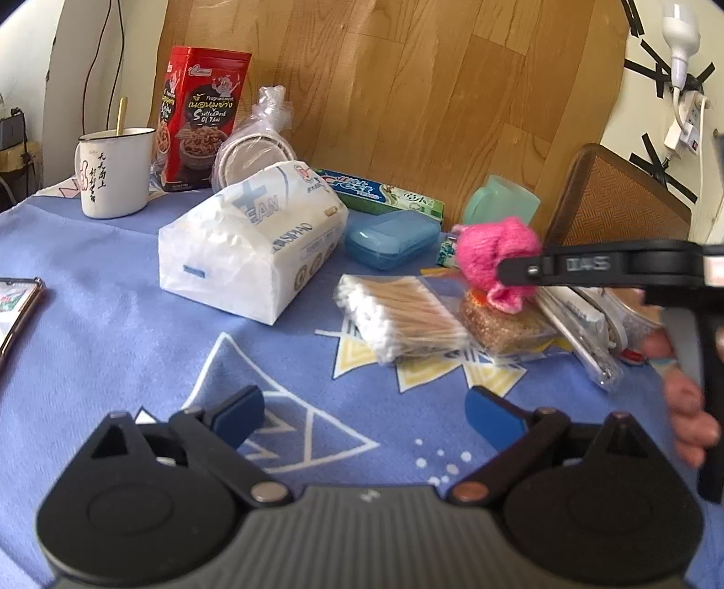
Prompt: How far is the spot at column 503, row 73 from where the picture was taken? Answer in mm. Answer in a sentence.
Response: The spot at column 503, row 73 has a depth from the camera of 395 millimetres.

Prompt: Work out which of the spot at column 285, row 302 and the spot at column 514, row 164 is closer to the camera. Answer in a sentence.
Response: Of the spot at column 514, row 164 and the spot at column 285, row 302, the one nearer the lens is the spot at column 285, row 302.

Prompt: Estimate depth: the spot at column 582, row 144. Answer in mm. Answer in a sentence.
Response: Looking through the camera, the spot at column 582, row 144 is about 432 millimetres away.

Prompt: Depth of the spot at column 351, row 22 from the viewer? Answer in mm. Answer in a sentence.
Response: The z-distance from the camera to the spot at column 351, row 22 is 378 millimetres.

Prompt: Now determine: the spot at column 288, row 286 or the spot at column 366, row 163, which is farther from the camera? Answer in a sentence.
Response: Between the spot at column 366, row 163 and the spot at column 288, row 286, the one that lies farther from the camera is the spot at column 366, row 163.

